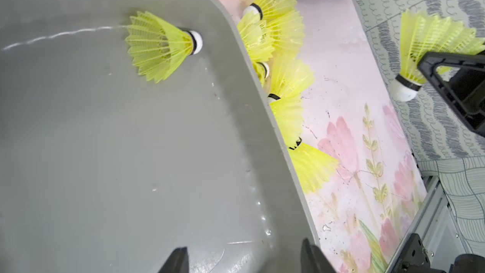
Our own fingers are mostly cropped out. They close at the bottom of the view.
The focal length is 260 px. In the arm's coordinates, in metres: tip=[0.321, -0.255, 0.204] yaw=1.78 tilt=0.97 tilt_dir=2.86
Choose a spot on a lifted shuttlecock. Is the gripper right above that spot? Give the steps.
Lifted shuttlecock: pixel (430, 44)
Spot straight below the gripper: (132, 235)
Gap right in the image ≈ 0.197 m
Gap up in the image ≈ 0.153 m
Image right, in the arm's axes = (cos(yaw), sin(yaw)) = (cos(1.78), sin(1.78)) = (-0.208, 0.978)
Image up, in the arm's axes = (-sin(yaw), cos(yaw)) = (-0.978, -0.208)
Move = gap right × image right + gap up × image up = 0.197 × (-0.208, 0.978) + 0.153 × (-0.978, -0.208) = (-0.191, 0.161) m
Target = tip + move = (0.321, -0.255) + (-0.191, 0.161) = (0.130, -0.094) m
Distance to move = √((-0.191)² + 0.161²) = 0.250 m
Lined up (within 0.02 m)? 0.250 ≥ 0.02, so no
